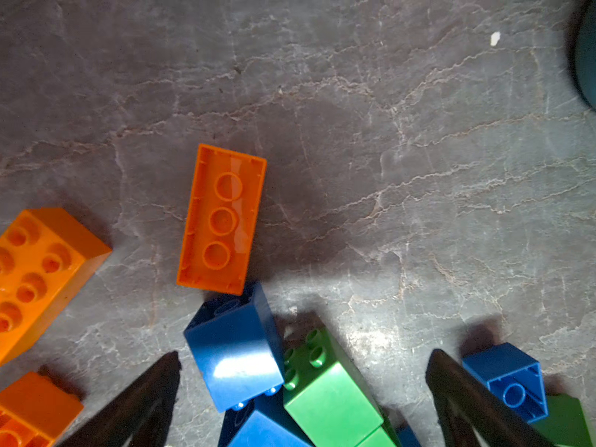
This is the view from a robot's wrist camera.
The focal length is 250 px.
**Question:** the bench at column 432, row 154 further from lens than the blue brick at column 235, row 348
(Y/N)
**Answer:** Y.

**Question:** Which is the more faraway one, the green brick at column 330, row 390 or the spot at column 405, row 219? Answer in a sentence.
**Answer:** My answer is the spot at column 405, row 219.

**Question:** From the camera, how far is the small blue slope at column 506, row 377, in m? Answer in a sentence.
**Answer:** I'd say 0.140 m.

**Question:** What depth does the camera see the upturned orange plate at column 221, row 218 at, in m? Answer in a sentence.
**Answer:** That's 0.125 m.

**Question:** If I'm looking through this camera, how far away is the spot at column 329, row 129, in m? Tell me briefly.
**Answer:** Maybe 0.136 m.

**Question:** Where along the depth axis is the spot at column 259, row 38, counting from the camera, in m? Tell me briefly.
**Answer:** 0.128 m or so.

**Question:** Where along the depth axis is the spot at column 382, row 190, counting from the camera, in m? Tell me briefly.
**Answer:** Roughly 0.141 m from the viewpoint.

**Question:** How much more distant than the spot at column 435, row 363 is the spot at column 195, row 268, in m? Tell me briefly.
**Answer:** Something like 0.038 m.

